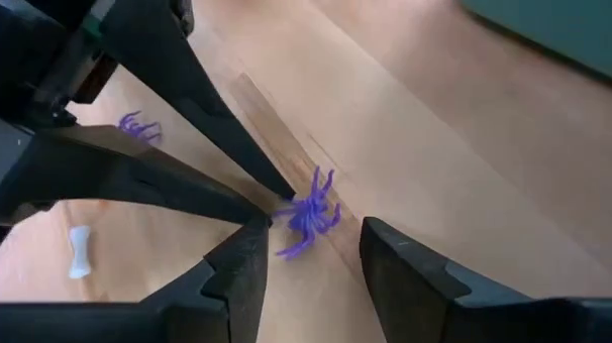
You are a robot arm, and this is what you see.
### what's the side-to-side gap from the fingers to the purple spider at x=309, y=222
I'd say 0.3 cm left.

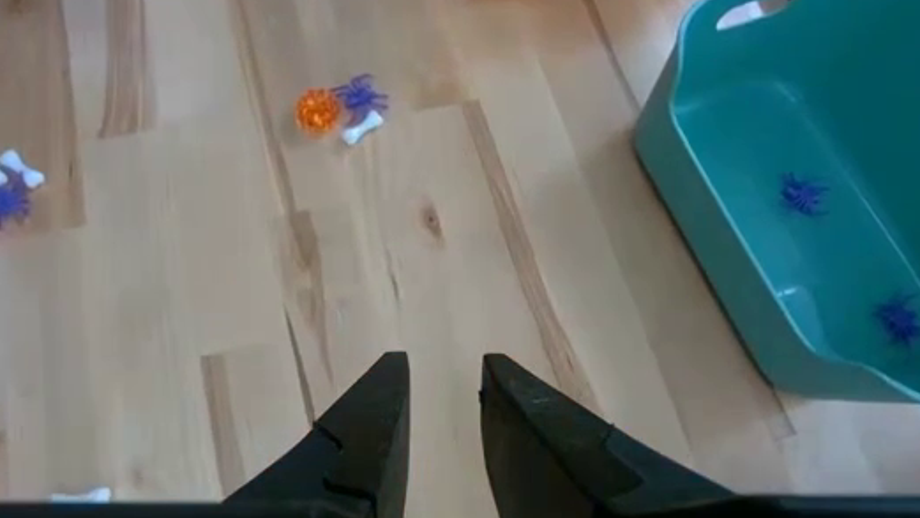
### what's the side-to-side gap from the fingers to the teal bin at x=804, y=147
I'd say 22.5 cm right.

